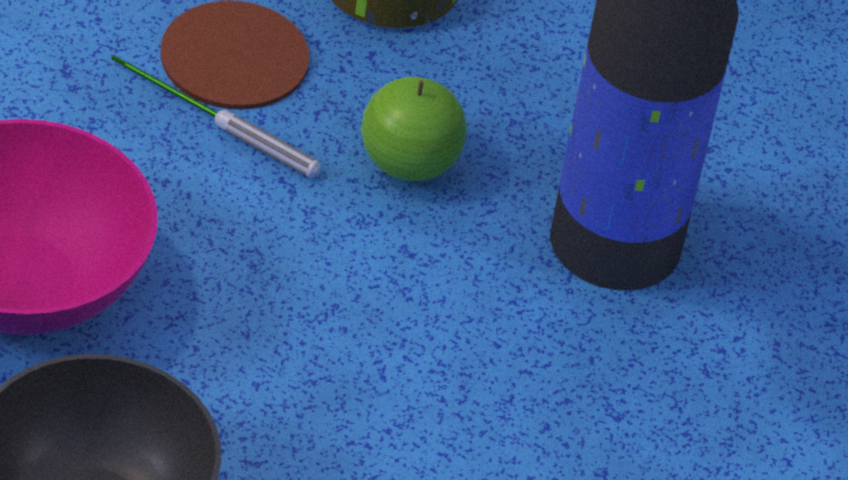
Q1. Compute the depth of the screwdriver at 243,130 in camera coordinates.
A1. Around 2.02 m.

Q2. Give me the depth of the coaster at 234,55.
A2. Close to 2.07 m.

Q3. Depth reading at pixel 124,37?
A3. Roughly 2.07 m from the viewpoint.

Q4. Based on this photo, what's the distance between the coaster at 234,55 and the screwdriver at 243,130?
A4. They're about 0.07 m apart.

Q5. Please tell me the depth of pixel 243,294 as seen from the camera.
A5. It's roughly 1.95 m from the lens.

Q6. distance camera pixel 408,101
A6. Looks like 1.99 m.

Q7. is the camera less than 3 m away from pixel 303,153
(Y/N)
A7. Y

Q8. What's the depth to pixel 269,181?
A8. I'd estimate 2.01 m.

